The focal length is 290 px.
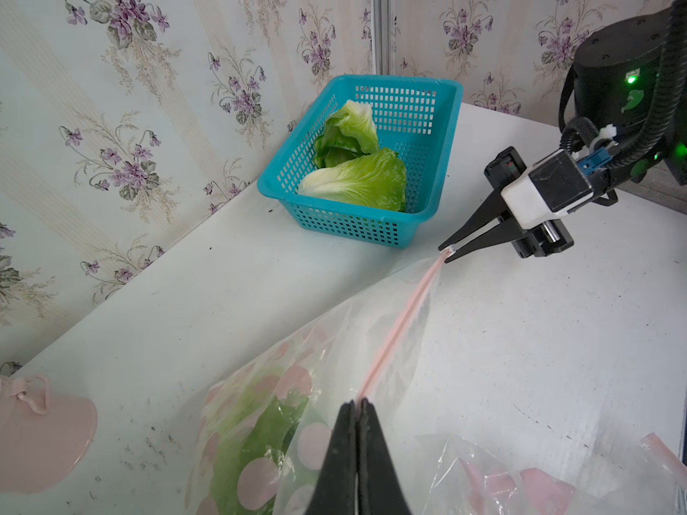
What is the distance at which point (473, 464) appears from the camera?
293mm

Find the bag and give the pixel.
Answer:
(308, 445)

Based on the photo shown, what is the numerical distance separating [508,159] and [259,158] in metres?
0.517

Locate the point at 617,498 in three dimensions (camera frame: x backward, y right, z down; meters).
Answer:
(-0.263, 0.261, 0.215)

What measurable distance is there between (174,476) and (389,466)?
0.372 m

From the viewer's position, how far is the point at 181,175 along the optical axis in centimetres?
52.5

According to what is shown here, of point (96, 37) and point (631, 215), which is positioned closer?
point (96, 37)

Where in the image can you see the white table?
[554, 348]

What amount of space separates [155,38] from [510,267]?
0.602 metres

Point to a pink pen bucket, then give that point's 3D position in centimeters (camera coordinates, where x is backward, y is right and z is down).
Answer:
[26, 441], at (-30.1, -30.9, 16.9)

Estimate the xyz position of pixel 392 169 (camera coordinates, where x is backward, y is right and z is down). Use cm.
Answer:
(-42.1, 7.2, -12.2)

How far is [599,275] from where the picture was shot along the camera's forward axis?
1.273ft

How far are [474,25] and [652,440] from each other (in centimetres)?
75.6

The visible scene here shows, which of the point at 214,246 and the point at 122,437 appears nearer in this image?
the point at 122,437

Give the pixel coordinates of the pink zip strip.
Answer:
(396, 332)

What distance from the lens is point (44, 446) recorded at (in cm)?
31.6

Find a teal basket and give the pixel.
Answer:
(352, 225)

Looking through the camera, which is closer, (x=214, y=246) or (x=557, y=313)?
(x=557, y=313)

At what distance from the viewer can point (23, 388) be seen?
300 millimetres

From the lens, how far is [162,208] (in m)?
0.520

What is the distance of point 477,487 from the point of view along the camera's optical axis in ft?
0.923

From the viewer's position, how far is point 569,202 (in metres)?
0.180
